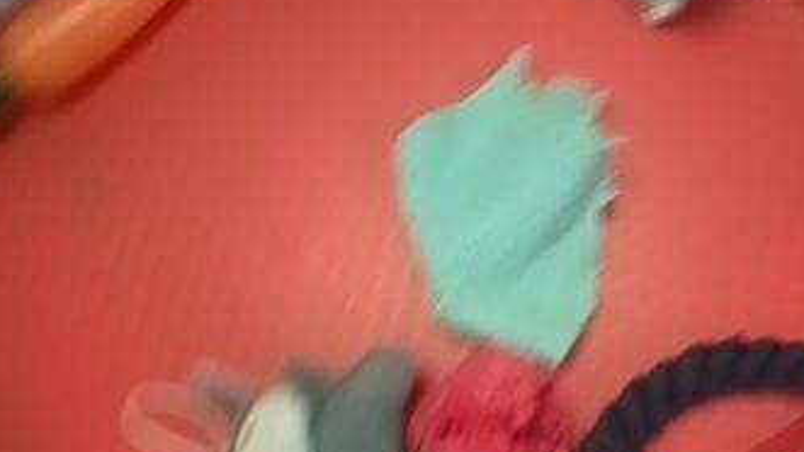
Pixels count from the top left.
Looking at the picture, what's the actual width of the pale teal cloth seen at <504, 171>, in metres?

0.07 m

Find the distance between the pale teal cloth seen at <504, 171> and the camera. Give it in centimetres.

26 cm

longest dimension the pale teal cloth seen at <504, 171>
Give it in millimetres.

100 mm

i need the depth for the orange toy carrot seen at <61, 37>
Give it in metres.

0.29 m

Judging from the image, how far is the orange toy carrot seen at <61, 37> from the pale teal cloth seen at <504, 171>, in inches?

7 in

